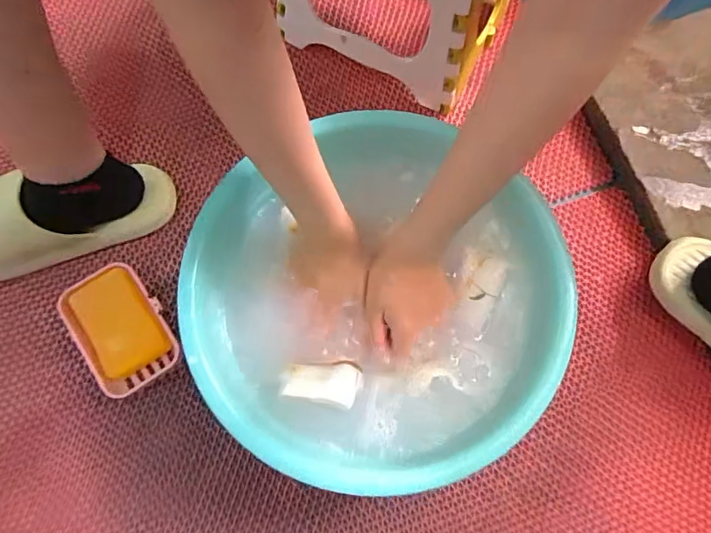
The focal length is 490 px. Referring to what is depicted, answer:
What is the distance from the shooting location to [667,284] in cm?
49.7

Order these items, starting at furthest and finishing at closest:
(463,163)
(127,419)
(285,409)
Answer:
1. (127,419)
2. (285,409)
3. (463,163)

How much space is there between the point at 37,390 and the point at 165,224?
0.711 feet

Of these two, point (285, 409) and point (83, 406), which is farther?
point (83, 406)

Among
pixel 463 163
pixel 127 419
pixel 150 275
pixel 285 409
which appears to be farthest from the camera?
pixel 150 275

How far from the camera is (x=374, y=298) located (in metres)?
0.449

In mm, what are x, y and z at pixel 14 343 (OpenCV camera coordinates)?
(-362, 82, 524)

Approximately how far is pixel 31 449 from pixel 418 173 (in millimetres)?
476

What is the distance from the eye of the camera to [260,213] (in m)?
0.475

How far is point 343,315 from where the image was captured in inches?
17.69

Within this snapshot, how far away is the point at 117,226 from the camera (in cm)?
53.8

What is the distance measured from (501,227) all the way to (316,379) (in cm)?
22.1

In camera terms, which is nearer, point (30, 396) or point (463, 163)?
point (463, 163)

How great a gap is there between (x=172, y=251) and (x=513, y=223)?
0.373 metres

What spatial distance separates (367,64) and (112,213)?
1.124ft

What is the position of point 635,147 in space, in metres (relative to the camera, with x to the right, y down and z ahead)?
(0.321, -0.135, 0.558)

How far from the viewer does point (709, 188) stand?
0.539 m

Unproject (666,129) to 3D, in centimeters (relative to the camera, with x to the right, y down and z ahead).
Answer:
(35.6, -15.6, 55.7)

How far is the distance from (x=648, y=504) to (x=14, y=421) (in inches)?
25.76

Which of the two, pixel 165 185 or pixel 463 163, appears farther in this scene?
pixel 165 185

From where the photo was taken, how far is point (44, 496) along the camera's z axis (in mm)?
482

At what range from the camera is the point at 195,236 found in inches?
16.52

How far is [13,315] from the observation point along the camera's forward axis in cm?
53.3
